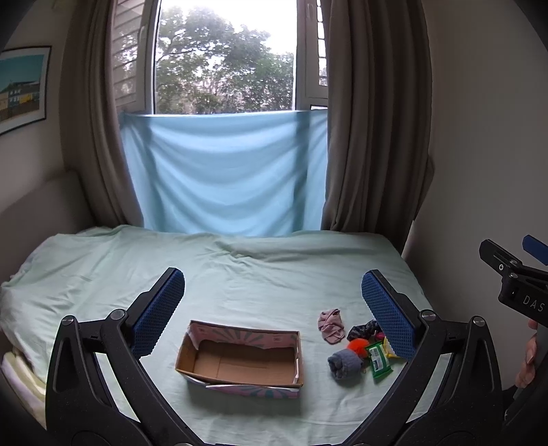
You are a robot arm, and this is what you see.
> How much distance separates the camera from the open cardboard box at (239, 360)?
0.491 m or so.
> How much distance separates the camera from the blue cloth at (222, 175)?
1.164 m or so.
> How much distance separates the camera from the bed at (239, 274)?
0.831 m or so.
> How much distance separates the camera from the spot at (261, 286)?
0.778 m or so.
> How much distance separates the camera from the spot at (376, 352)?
0.454 m or so.
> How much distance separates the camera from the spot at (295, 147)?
1.099 m or so.
